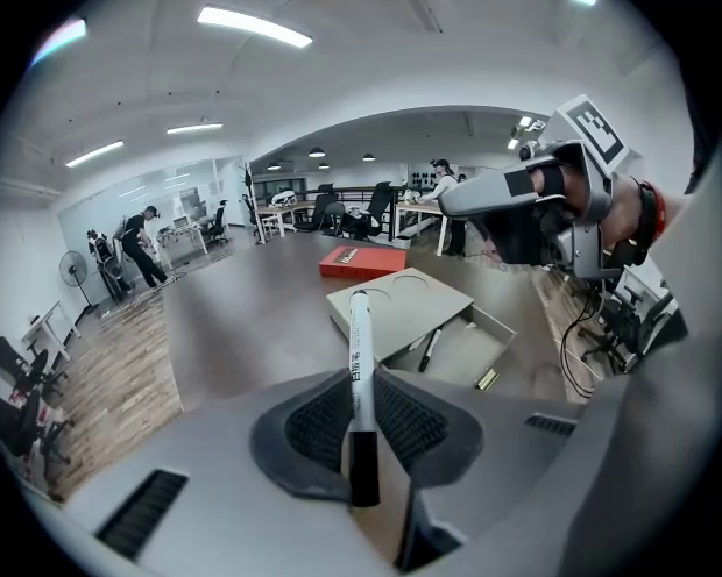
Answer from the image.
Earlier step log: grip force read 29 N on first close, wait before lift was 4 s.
Query: Is it the case that the pen at (429,350) is closer to the camera than point (461,205)? Answer in JSON.
Result: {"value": false}
Query: Which object lies further away from the lens, point (476,364) or point (439,278)? Answer in JSON.
Result: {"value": "point (439,278)"}
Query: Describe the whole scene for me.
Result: A gripper holds a white and black marker over a dark table, where there's a red box and a partly open pale box with a pen in it. Another handheld gripper device with a black and white tag is on the right, with someone's hand in it. Behind is a bright office or workshop with a wood-look floor, desks, chairs, a fan and a couple of people standing.
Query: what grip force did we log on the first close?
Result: The grip force logged on the first close was 29 N.
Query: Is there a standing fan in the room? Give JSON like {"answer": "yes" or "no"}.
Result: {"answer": "yes"}
Query: Depth reading at point (320,250) (inches)? Answer in JSON.
Result: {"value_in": 28.2}
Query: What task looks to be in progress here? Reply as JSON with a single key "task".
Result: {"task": "moving a marker with a gripper at a table with an open box"}
Query: Give me the range from the camera to point (218,321). [inches] Answer in JSON.
Result: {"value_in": 13.4}
